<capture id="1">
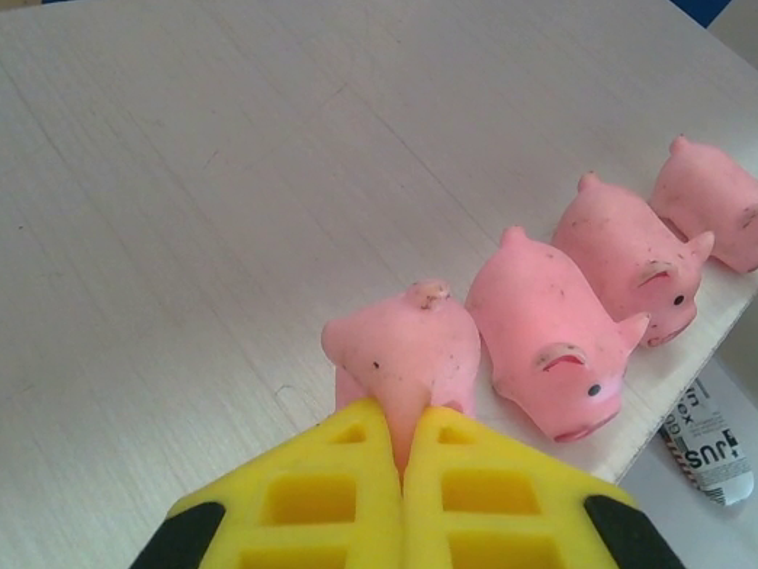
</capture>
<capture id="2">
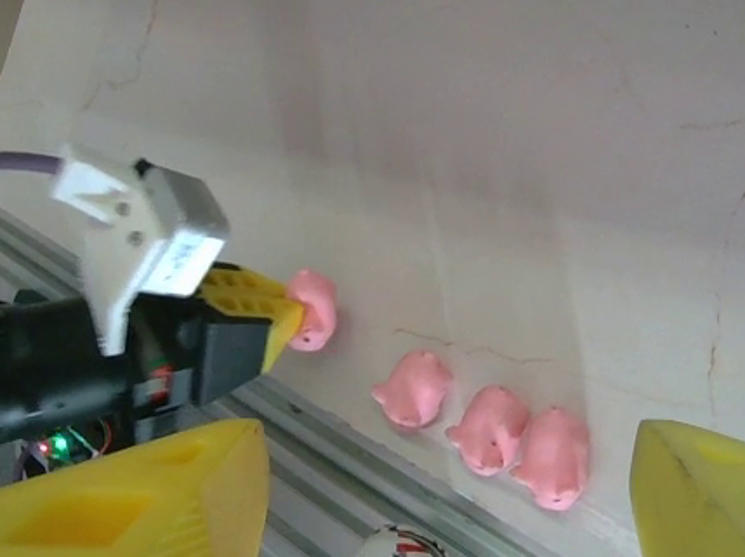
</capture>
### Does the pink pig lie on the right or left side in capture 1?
right

